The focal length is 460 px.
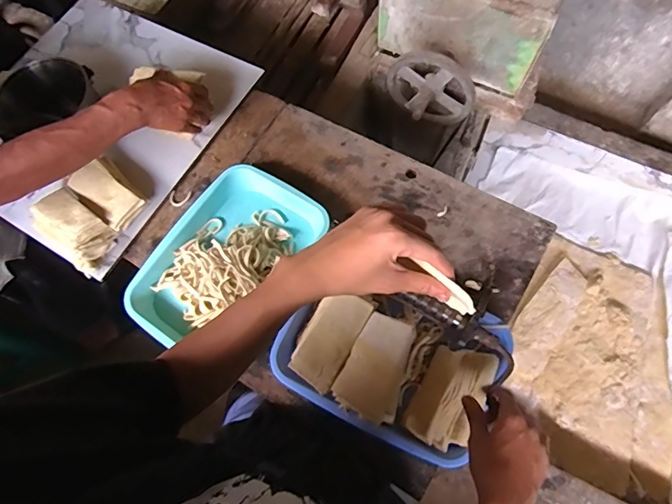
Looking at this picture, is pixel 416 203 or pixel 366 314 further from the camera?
pixel 416 203

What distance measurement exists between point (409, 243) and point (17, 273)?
0.958 m

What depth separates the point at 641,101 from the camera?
1.739m

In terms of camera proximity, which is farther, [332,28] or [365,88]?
[332,28]

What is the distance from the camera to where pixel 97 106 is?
0.642 m

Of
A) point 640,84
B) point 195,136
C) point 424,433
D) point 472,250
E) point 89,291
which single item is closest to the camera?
point 424,433

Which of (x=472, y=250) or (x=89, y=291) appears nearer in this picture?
(x=472, y=250)

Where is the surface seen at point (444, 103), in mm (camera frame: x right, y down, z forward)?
(243, -333, 1020)

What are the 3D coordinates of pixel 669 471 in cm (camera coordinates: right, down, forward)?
(95.1, 62.7, 130.1)

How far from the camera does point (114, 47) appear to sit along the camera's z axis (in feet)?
3.056

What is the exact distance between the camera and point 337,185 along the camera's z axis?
0.795 metres

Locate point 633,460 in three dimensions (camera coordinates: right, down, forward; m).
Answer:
(0.865, 0.608, 1.325)

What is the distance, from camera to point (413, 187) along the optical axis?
0.780m

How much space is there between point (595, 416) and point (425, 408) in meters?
1.003

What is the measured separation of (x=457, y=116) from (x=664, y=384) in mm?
1071

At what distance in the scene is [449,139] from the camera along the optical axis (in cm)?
113.8

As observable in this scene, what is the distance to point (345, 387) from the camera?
605 millimetres

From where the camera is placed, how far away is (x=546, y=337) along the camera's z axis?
54.85 inches

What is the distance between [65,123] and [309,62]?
82.4cm

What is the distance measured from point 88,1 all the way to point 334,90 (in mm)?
565

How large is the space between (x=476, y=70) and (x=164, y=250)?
0.772m

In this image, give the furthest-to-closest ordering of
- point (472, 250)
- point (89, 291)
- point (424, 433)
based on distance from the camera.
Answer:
point (89, 291) > point (472, 250) > point (424, 433)

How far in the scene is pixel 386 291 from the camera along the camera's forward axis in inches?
16.22
